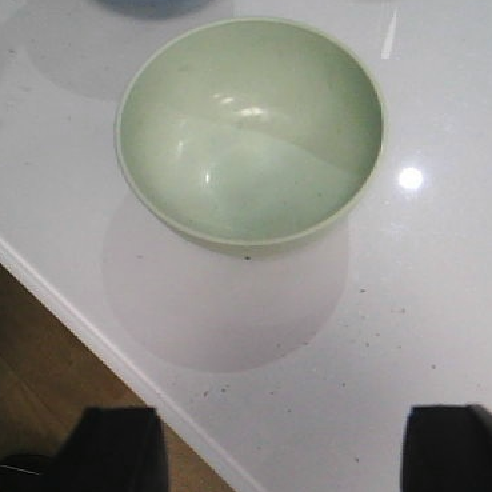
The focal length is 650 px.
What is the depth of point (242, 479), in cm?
32.0
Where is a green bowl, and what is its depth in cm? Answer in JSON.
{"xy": [251, 120], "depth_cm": 37.6}
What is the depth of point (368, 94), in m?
0.327
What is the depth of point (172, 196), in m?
0.352
